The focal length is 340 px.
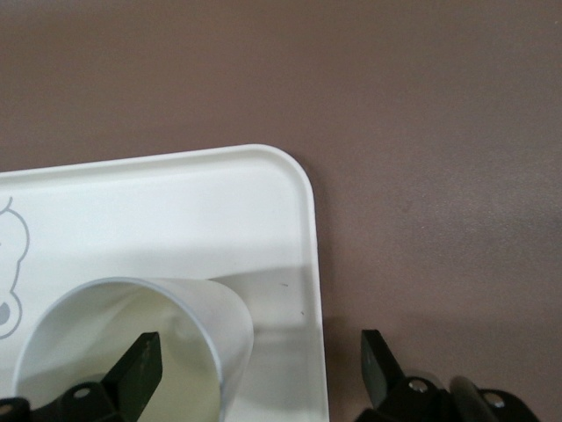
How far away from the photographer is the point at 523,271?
0.174m

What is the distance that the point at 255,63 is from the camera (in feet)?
0.675

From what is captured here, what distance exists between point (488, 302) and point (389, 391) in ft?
0.334

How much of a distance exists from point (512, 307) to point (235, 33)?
0.220 meters

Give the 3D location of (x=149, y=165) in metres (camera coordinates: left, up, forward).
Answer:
(0.080, 0.028, 0.204)

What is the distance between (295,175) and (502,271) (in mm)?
120

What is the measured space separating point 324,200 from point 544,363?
13.8 cm

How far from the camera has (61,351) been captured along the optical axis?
133 millimetres

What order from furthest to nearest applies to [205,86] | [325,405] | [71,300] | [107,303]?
1. [205,86]
2. [325,405]
3. [107,303]
4. [71,300]

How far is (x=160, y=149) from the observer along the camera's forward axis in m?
0.211

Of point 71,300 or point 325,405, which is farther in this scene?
point 325,405

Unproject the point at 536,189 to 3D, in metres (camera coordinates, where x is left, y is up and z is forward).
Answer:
(-0.133, 0.012, 0.176)

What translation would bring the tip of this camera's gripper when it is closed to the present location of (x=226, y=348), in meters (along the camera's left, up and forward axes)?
(0.011, 0.008, -0.035)

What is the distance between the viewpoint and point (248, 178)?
196mm

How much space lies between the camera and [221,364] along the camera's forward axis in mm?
117

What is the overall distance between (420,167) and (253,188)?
9.4 centimetres

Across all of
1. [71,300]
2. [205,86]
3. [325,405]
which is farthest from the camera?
[205,86]

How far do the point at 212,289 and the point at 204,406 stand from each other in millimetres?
66

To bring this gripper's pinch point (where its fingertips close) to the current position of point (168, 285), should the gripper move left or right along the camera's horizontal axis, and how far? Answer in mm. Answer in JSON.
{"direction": "left", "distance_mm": 35}

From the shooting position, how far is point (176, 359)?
19.3cm

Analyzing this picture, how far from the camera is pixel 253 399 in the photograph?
0.611 feet

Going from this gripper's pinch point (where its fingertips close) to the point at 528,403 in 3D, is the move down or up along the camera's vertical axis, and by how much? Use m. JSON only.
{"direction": "down", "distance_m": 0.036}

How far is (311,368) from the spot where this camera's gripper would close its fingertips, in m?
0.040

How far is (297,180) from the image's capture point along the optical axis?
18.7 cm

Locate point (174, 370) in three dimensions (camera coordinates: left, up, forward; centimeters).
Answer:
(6.1, -8.9, 19.1)

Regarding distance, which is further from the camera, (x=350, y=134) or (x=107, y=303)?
(x=350, y=134)

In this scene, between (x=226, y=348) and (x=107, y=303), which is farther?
(x=107, y=303)
